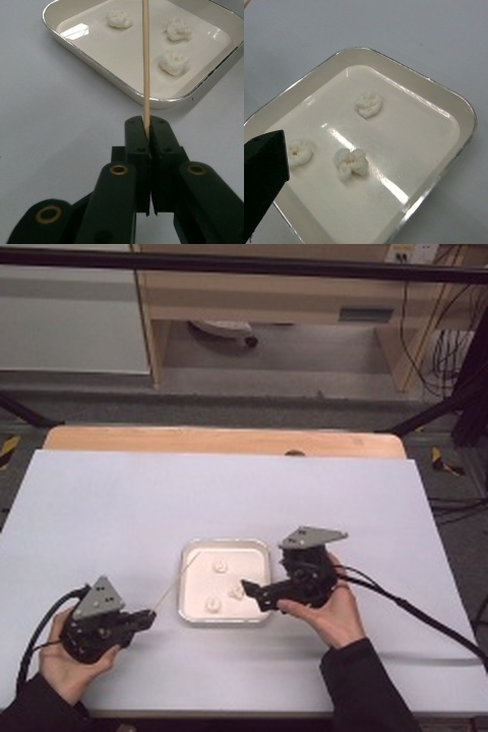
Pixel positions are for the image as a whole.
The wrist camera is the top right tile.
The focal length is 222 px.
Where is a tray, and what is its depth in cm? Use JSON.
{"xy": [422, 137], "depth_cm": 17.5}
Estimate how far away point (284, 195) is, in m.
0.16
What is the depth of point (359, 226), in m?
0.14
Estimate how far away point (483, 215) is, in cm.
14.1
